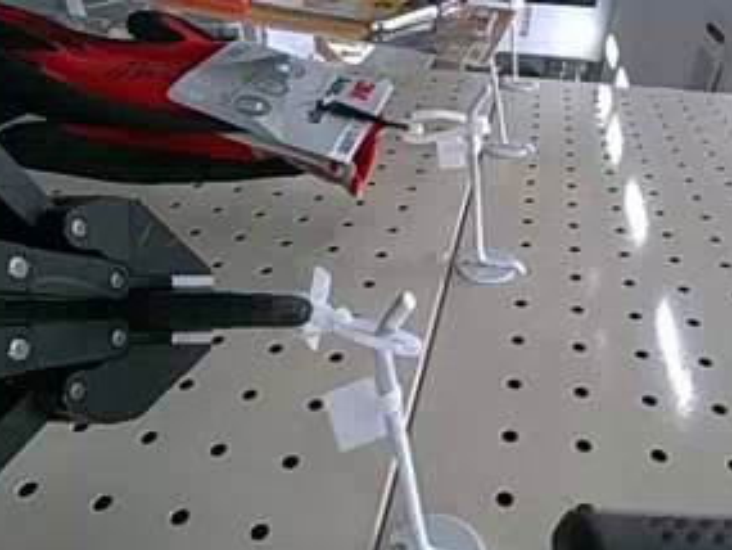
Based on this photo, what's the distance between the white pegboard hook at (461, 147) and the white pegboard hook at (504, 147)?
~7.4 in
